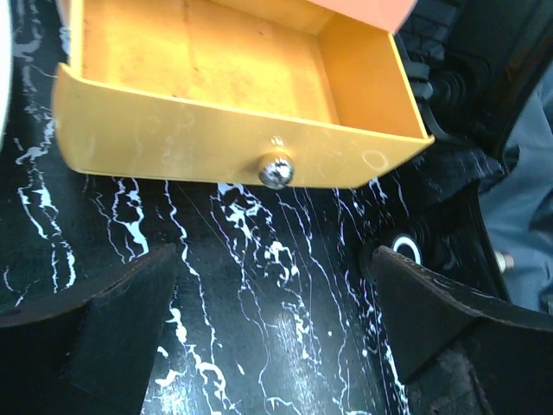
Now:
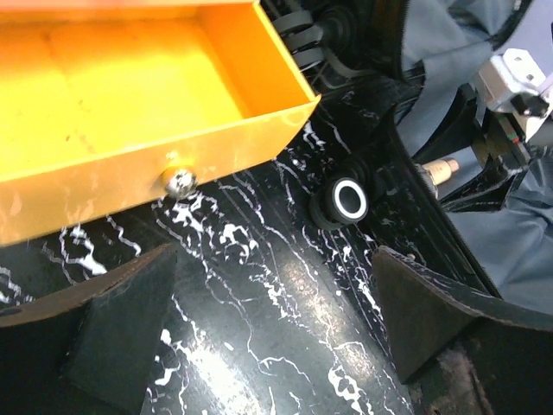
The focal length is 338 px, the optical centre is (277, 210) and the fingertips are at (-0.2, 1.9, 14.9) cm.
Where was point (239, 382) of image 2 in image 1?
[239, 412]
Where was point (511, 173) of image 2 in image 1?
out of view
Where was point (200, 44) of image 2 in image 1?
[313, 59]
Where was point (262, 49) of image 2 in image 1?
[380, 79]
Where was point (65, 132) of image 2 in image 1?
[174, 90]
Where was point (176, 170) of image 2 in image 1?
[276, 159]
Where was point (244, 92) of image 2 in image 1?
[343, 115]
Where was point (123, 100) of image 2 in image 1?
[234, 82]
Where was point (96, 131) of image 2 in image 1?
[201, 100]
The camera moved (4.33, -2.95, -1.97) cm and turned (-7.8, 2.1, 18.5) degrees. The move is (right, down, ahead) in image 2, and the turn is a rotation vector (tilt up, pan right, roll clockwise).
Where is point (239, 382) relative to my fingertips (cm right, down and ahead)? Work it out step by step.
Match in image 1: (239, 412)
Lens distortion: small
With the camera's turn undone = (239, 412) rotated by (7.8, -2.1, -18.5) degrees = (284, 358)
Disparity in x = 284 − 239 = 45 px
Pixels from centre = 284 − 277 = 7 px
Depth = (focal length × move right − pixels from centre × move ahead) / disparity = (338 × 4.33 − 7 × (-1.97)) / 45 = (1463.54 − (-13.79)) / 45 = 1477.33 / 45 = 32.8 cm
Right of the camera ≈ -3.7 cm
Down from the camera ≈ 16.9 cm
From the fingertips = (right, down, depth) − fingertips = (-3.7, 16.9, 32.8) − (-0.2, 1.9, 14.9) = (-3.5, 15.0, 17.9) cm
Is that point where the fingertips would close? no
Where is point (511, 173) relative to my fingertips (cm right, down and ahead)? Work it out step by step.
Match in image 1: out of view, so can't triangulate
Estimated depth ≈ 29.8 cm
Right of the camera ≈ 20.9 cm
Down from the camera ≈ -3.3 cm
From the fingertips = (right, down, depth) − fingertips = (20.9, -3.3, 29.8) − (-0.2, 1.9, 14.9) = (21.1, -5.2, 14.9) cm
Is that point where the fingertips would close? no
